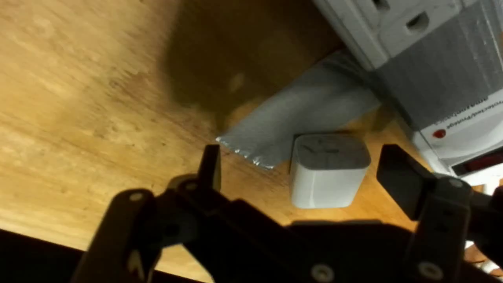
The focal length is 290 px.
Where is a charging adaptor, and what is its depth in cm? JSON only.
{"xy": [328, 184], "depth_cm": 17.5}
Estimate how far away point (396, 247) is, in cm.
8.4
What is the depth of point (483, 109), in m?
0.13
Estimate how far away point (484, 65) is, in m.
0.12
